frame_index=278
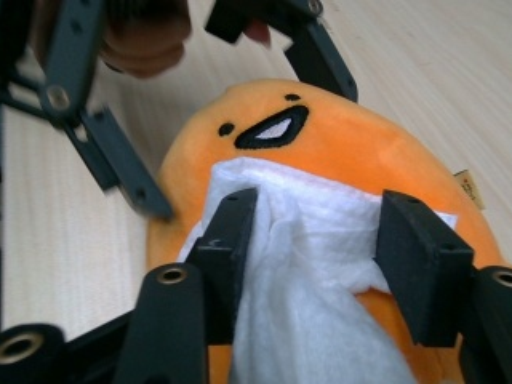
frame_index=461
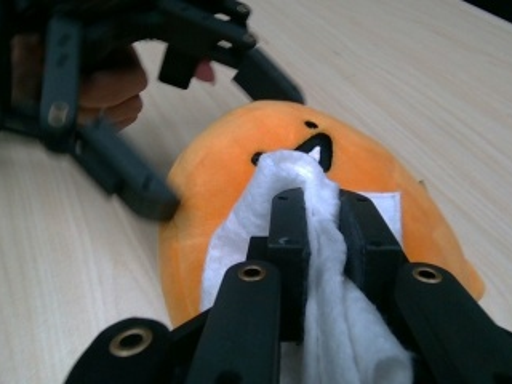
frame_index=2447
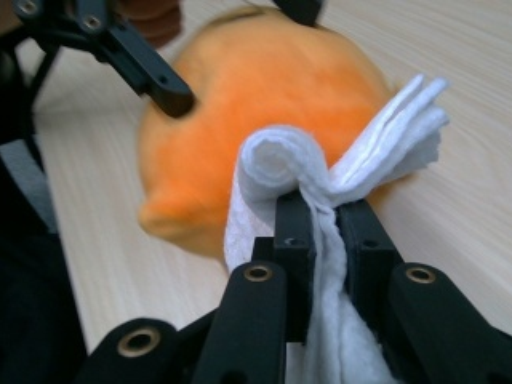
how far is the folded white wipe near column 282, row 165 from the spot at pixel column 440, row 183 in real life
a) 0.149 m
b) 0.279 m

a) 0.149 m

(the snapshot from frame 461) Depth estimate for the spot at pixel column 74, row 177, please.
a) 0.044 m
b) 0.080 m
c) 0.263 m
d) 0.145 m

c) 0.263 m

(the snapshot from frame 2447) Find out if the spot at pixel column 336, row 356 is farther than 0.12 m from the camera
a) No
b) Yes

a) No

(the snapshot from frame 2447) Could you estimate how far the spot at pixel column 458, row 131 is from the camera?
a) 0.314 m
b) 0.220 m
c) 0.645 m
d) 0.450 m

b) 0.220 m

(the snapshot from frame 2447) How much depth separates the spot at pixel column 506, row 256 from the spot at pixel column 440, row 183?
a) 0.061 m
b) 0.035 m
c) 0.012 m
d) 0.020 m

b) 0.035 m

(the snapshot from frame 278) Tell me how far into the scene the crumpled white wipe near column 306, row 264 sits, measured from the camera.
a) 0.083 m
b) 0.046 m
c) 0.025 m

a) 0.083 m

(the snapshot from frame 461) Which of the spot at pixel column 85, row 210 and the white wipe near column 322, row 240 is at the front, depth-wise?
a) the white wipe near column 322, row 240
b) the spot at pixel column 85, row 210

a) the white wipe near column 322, row 240

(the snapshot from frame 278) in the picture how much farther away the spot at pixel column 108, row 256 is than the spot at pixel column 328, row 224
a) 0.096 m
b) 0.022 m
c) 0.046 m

a) 0.096 m

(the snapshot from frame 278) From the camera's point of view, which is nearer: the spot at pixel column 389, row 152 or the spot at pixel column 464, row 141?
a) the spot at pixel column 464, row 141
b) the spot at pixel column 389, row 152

b) the spot at pixel column 389, row 152

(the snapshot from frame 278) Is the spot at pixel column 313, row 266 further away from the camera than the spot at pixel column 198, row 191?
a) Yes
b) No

b) No

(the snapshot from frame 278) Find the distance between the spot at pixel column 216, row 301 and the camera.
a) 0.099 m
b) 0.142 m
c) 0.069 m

c) 0.069 m

